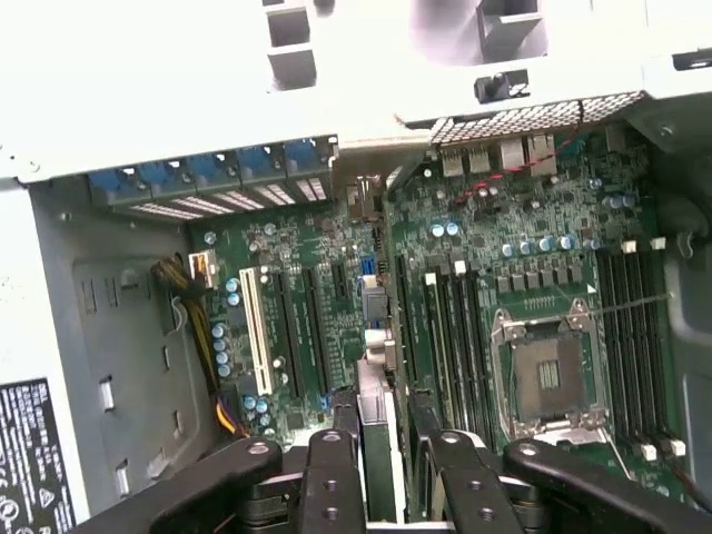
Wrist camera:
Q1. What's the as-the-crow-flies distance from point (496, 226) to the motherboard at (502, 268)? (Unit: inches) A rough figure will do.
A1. 1 in

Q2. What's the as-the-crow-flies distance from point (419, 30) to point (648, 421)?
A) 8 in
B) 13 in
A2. B

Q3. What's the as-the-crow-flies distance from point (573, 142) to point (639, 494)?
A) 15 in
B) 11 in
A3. B

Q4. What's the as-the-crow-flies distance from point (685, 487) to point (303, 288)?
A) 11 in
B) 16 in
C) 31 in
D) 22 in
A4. A

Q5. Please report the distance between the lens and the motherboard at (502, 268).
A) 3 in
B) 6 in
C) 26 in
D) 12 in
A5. D

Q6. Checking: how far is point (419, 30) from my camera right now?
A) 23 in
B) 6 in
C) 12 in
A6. C

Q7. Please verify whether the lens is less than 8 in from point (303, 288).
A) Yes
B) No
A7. B

